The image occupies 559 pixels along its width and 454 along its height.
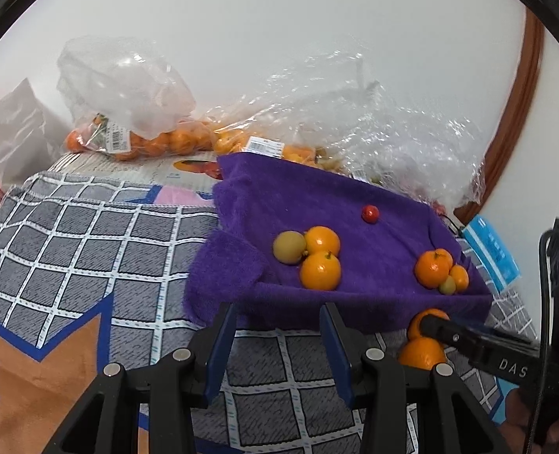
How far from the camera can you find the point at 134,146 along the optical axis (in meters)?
0.255

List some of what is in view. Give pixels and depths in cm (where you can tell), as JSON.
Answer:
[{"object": "grey checked bedcover", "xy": [86, 250], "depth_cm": 15.1}, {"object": "towel", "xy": [321, 226]}]

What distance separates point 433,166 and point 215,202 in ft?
1.140

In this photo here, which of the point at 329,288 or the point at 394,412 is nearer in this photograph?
the point at 394,412

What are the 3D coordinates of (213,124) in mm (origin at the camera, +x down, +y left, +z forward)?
(-162, 103, 345)

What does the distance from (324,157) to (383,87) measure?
215 millimetres

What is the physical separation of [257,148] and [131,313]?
280 mm

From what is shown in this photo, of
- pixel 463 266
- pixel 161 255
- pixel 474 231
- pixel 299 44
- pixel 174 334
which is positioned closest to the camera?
pixel 174 334

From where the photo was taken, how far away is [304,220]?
265mm

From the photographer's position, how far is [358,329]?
0.164m

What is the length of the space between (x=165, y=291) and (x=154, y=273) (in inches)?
0.76

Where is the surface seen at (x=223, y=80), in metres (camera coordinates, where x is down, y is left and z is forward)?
(-0.255, 0.094, 0.353)

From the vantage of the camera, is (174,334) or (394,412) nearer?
(394,412)

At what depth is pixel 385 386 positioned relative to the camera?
0.180 ft

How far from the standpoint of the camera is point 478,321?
0.213m

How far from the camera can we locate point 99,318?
0.114m

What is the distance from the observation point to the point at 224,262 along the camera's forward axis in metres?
0.132

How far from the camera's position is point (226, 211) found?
199 mm
